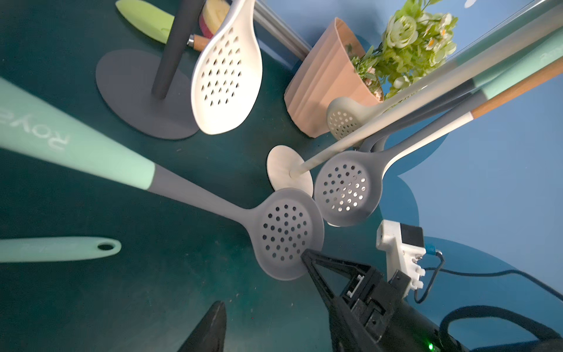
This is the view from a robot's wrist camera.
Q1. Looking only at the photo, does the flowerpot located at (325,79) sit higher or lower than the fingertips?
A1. Higher

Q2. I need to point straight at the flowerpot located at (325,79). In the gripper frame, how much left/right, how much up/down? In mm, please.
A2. Right 101 mm; up 96 mm

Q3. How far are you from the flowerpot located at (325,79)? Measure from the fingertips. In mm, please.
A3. 428 mm

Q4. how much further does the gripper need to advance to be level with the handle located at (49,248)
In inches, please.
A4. 2.8 in

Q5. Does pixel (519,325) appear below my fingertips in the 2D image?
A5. Yes

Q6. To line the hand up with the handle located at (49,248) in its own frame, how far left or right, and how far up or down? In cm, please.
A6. Left 20.1 cm; down 3.2 cm

